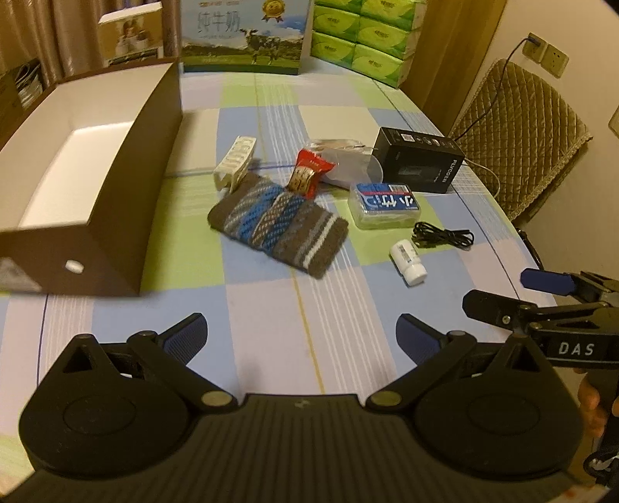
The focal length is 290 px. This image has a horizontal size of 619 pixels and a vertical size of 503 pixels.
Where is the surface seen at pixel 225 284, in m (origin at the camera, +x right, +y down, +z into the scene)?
(-0.082, 0.032, 0.274)

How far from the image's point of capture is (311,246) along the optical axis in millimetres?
291

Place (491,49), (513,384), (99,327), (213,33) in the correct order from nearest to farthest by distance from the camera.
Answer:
1. (513,384)
2. (99,327)
3. (213,33)
4. (491,49)

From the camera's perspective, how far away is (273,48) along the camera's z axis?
0.505 m

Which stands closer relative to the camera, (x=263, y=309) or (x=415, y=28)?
(x=263, y=309)

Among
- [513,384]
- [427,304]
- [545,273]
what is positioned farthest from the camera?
[427,304]

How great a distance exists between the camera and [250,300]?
0.884 ft

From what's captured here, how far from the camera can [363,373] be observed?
0.243 metres

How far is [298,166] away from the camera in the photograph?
1.108ft

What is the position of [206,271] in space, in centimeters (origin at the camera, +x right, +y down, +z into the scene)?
(-10.4, 2.1, 27.9)

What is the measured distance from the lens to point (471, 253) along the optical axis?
0.349 meters

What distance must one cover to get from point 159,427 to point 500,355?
3.63 inches

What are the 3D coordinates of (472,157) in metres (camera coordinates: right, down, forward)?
(0.566, -0.320, 0.846)

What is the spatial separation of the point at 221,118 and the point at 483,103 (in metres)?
0.841

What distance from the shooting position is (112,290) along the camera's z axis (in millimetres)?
226

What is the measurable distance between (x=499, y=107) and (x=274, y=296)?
92.0cm

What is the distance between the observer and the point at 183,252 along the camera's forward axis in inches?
11.29

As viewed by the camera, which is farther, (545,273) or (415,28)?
(415,28)

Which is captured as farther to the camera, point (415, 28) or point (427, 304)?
point (415, 28)

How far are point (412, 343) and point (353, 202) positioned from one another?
9.75 inches

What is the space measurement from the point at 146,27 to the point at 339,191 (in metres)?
0.496

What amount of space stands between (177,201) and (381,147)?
26.9 cm

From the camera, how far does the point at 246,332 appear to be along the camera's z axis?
25.0 cm
